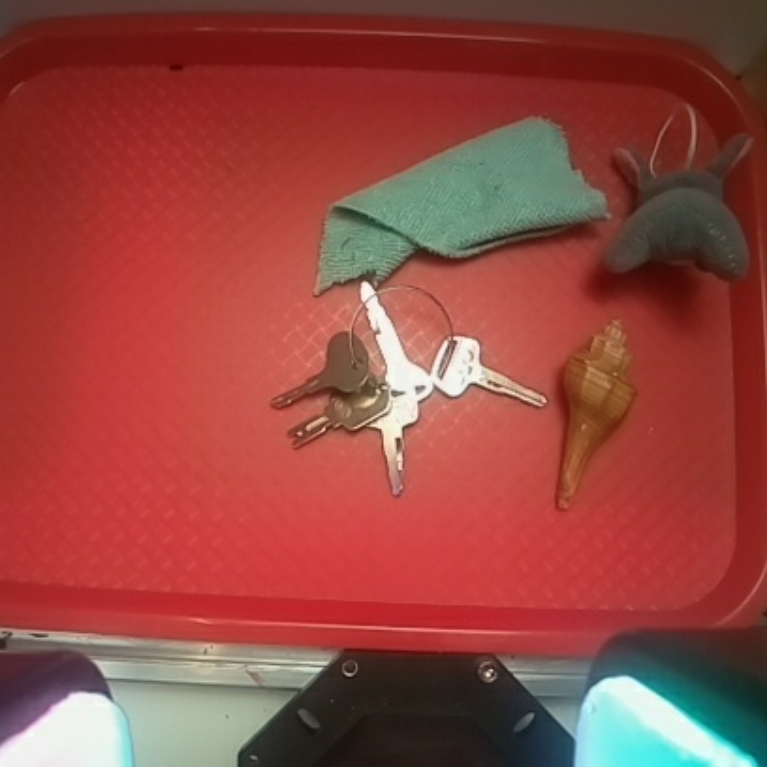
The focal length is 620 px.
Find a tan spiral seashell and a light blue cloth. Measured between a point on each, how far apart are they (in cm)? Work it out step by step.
Tan spiral seashell: at (589, 408), depth ≈ 27.6 cm
Light blue cloth: at (469, 200), depth ≈ 29.3 cm
Offset across the image ≈ 11.3 cm
Depth offset = 29.3 - 27.6 = 1.7 cm
Straight-line distance = √(offset across the image² + depth offset²) = √(11.3² + 1.7²) = 11.4 cm
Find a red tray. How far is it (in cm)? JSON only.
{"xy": [102, 341], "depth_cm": 29.4}
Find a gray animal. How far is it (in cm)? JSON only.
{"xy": [677, 222], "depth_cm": 25.8}
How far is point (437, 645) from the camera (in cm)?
26.8
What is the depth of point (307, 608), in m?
0.28
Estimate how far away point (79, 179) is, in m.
0.30
